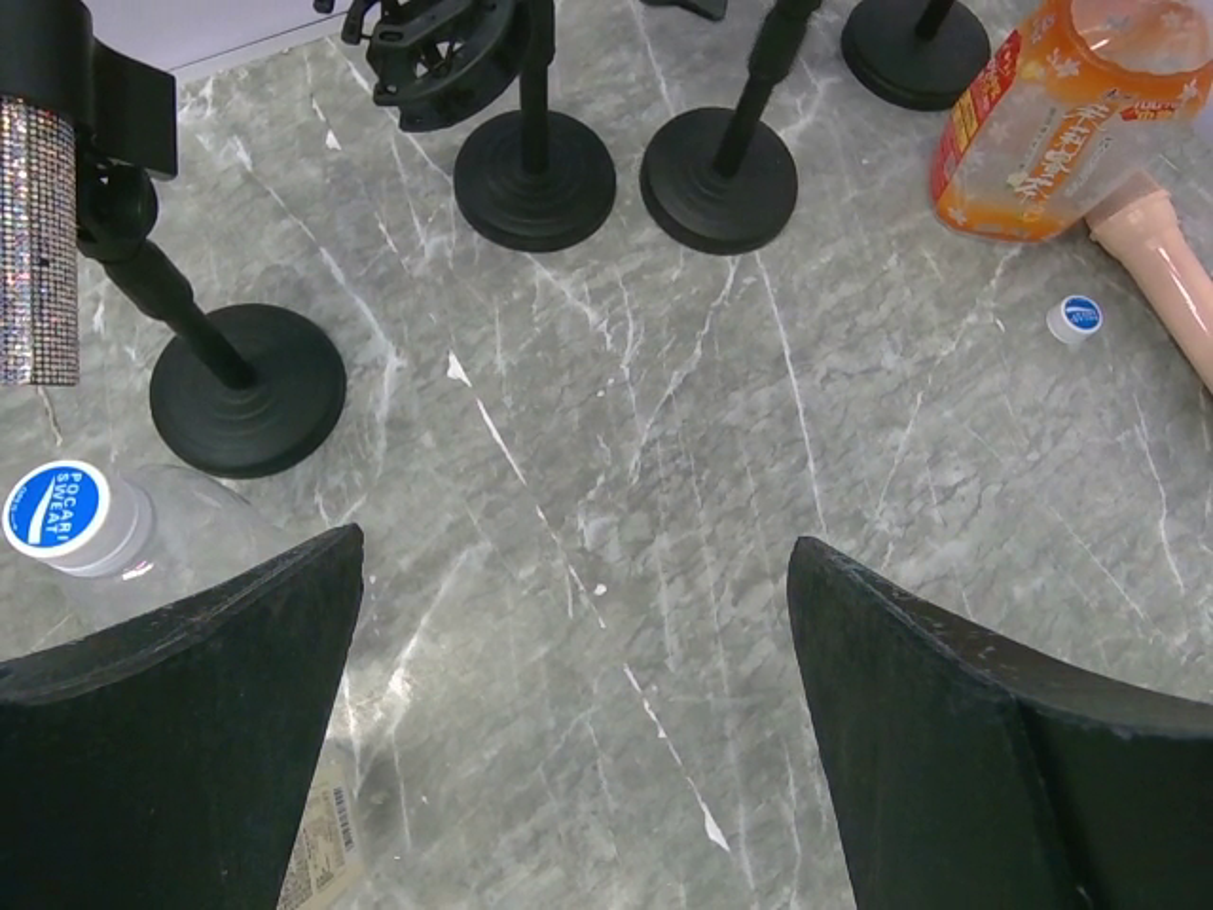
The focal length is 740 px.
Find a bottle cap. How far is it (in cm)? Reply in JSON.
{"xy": [1075, 317], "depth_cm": 49.5}
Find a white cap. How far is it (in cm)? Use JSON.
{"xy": [78, 520], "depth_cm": 20.8}
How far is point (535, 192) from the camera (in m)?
0.49
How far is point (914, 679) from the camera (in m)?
0.09
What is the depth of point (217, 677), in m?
0.09
